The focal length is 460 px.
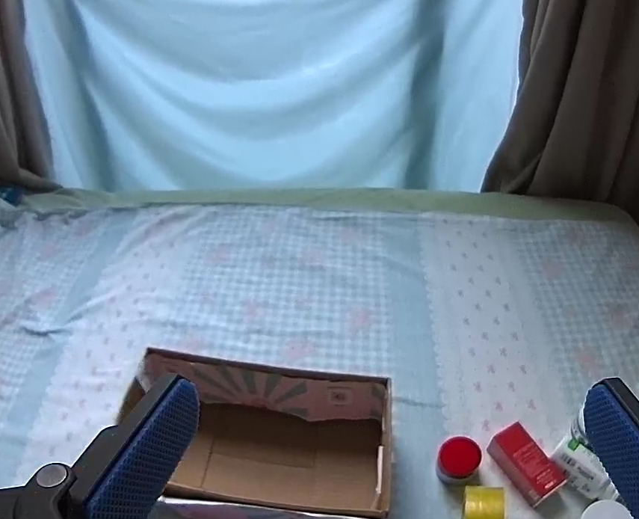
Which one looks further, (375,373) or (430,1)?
(430,1)

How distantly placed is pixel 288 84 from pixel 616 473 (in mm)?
1083

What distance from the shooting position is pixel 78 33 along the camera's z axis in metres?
0.995

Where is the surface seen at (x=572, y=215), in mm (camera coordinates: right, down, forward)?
(525, -93, 858)

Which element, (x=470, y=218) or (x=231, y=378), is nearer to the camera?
(x=231, y=378)

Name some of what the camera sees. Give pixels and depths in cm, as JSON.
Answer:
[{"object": "white pill bottle", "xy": [577, 464], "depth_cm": 44.8}, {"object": "cardboard box", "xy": [274, 449], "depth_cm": 55.0}]

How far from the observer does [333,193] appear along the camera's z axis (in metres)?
0.963

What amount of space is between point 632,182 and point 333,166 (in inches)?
29.69

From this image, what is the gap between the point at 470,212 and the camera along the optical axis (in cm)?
87.7

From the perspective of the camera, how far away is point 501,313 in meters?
0.688

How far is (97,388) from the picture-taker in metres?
0.629

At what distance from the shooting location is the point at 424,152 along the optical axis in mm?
1132

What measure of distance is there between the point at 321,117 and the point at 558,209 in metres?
0.597

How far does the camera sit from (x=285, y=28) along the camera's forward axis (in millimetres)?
963

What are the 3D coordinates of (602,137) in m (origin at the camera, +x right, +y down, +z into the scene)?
(0.600, -0.265, 0.835)

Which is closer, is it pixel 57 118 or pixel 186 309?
pixel 186 309

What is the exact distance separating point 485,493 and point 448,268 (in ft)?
1.412

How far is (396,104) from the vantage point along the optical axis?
1.057 meters
